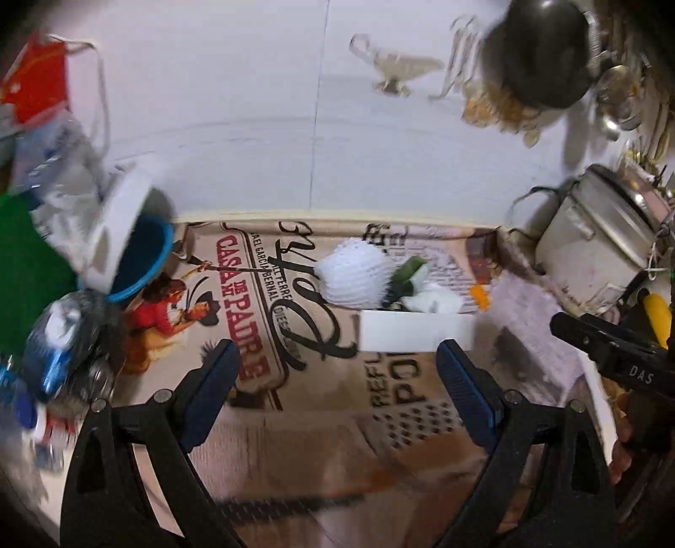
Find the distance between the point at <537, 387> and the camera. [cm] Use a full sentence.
The camera sees the point at <537, 387> at a depth of 27.4 centimeters.

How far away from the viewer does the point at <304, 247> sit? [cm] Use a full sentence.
Measured from the camera, the point at <304, 247> is 41.6 centimeters away.

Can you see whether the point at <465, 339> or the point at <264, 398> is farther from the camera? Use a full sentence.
Between the point at <465, 339> and the point at <264, 398>, the more distant from the lens is the point at <465, 339>.

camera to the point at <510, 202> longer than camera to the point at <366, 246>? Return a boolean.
true

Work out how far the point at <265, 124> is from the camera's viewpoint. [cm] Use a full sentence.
Looking through the camera, the point at <265, 124> is about 29.2 centimeters away.

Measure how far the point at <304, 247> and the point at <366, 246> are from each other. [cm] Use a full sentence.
Between the point at <304, 247> and the point at <366, 246>, the distance is 12.8 centimeters.

